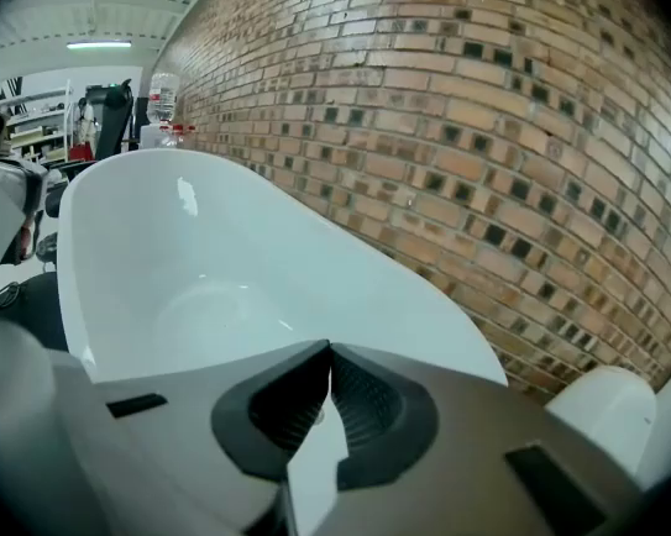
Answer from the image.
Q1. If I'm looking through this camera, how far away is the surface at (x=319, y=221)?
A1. About 57.2 cm.

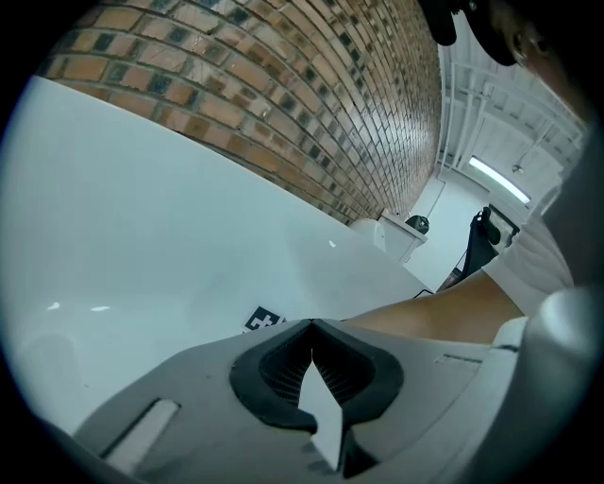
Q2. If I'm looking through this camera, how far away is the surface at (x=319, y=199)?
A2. About 64.1 cm.

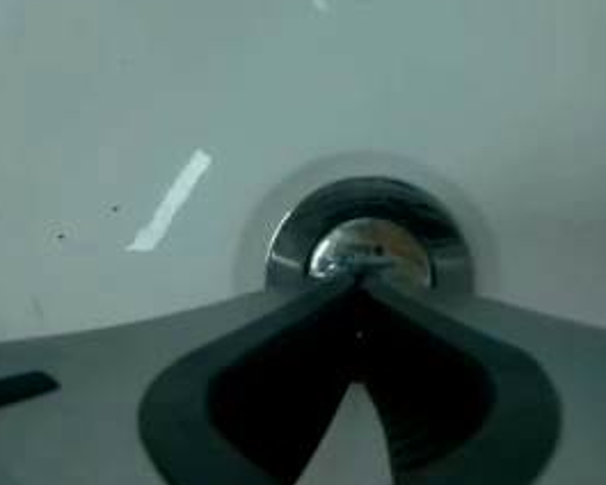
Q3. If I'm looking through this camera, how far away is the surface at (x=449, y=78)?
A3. About 10.9 cm.

